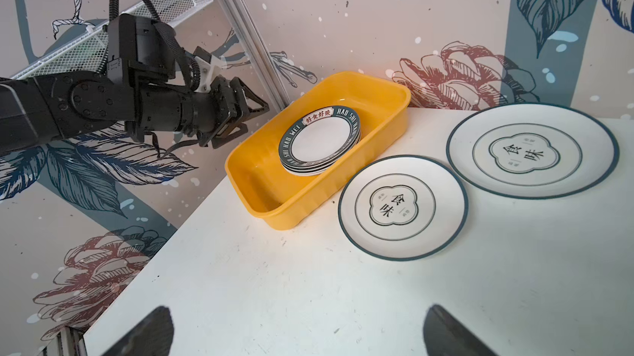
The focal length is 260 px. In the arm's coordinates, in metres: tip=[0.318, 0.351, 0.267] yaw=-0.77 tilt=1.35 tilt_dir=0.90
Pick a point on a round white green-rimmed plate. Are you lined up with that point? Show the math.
Round white green-rimmed plate: at (402, 205)
Going straight down, the gripper lands: below the image
Gap right in the image ≈ 0.073 m
Gap up in the image ≈ 0.225 m
Image right, in the arm's axes = (cos(yaw), sin(yaw)) = (cos(-0.77), sin(-0.77)) = (0.718, -0.696)
Image up, in the arm's axes = (-sin(yaw), cos(yaw)) = (0.696, 0.718)
Move = gap right × image right + gap up × image up = 0.073 × (0.718, -0.696) + 0.225 × (0.696, 0.718) = (0.209, 0.111) m
Target = tip + move = (0.318, 0.351) + (0.209, 0.111) = (0.527, 0.462) m
Distance to move = √(0.209² + 0.111²) = 0.237 m
Lined up (within 0.02 m)? 0.237 ≥ 0.02, so no
